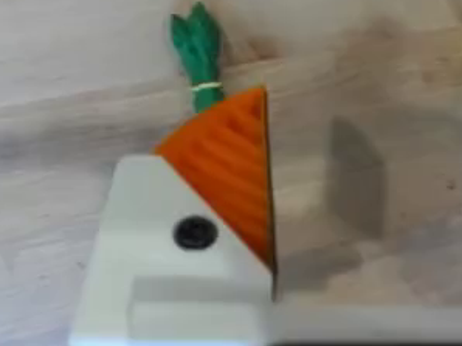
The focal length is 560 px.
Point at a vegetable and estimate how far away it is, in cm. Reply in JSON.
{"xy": [197, 55], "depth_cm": 41.1}
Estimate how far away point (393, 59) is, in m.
0.452
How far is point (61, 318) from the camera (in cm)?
36.4
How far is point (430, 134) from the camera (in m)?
0.447
